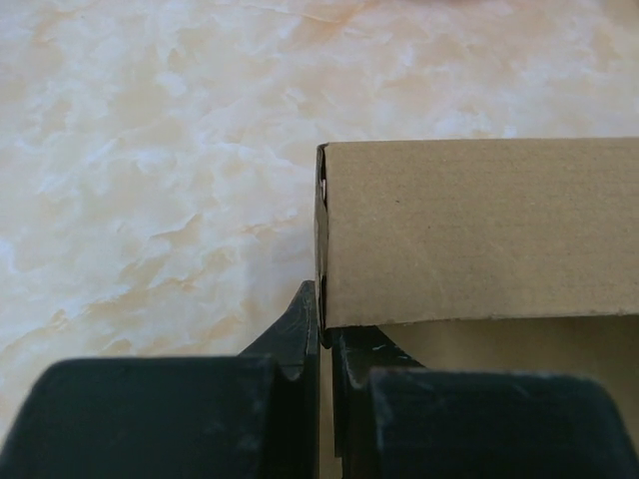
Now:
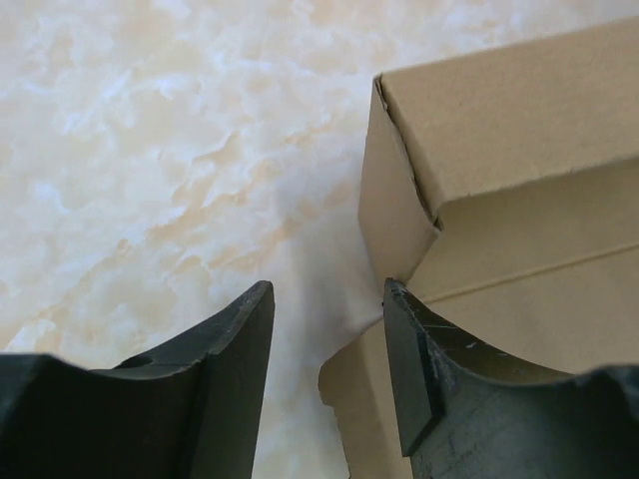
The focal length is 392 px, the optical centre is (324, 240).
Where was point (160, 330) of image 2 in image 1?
hidden
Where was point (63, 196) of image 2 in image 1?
[17, 255]
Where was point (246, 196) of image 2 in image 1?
[193, 283]
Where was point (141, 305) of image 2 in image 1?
hidden
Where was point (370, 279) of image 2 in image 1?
hidden
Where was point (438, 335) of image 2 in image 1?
on the gripper
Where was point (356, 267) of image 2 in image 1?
hidden
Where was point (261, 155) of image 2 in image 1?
[218, 241]
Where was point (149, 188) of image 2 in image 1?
[100, 260]
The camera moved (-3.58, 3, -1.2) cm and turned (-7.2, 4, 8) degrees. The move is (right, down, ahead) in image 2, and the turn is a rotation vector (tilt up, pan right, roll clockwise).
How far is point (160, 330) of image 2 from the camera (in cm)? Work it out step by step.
Same point in image 1: hidden, so can't triangulate
Estimated depth ≈ 18.3 cm
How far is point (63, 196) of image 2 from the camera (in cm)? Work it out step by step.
Same point in image 1: (17, 255)
Lens distortion: small
Corrected for the turn = (17, 255) rotated by (7.2, -4, -8) degrees = (-26, 252)
Disparity in x = -26 − 63 = -89 px
Pixels from centre = -26 − 324 = -350 px
Depth = (focal length × move right − pixels from centre × move ahead) ÷ disparity = (392 × (-3.58) − (-350) × (-1.2)) ÷ (-89) = (-1403.36 − 420) ÷ (-89) = -1823.36 ÷ (-89) = 20.5 cm
